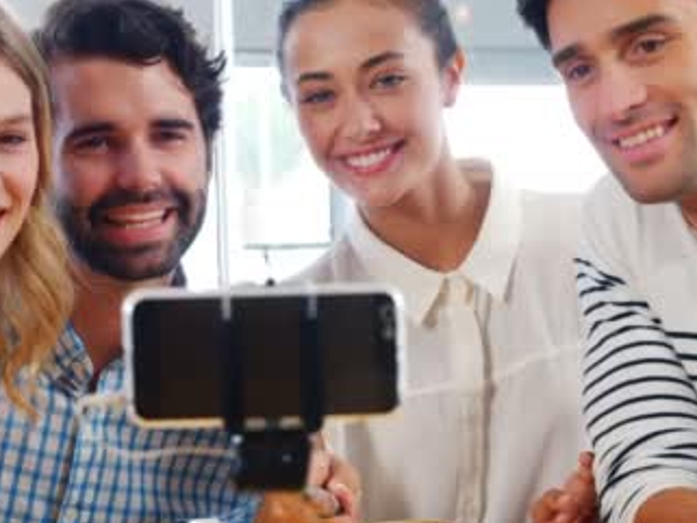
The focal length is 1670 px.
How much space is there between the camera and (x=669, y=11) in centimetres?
174

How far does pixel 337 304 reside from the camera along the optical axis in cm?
89

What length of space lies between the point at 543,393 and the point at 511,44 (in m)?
1.56

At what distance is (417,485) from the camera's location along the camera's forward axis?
6.48 ft

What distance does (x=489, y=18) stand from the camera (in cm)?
347

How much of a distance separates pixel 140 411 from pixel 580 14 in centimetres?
99

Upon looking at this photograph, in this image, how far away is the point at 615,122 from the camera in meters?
1.73

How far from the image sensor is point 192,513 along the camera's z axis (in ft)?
5.99

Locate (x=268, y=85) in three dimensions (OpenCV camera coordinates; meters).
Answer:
(-0.15, -0.32, 3.02)

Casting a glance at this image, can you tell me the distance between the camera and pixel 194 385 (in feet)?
2.93

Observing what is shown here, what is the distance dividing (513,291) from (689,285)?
284 millimetres

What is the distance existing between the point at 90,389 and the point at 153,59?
0.38 m

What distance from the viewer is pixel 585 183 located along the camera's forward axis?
2.95 m

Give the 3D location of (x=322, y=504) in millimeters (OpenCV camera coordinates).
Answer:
(-22, 201, 1382)

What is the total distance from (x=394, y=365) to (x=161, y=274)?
1.03 metres

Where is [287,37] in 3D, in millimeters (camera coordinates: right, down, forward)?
(-74, -270, 2014)

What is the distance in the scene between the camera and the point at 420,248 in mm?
2014

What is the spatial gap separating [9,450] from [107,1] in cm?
52
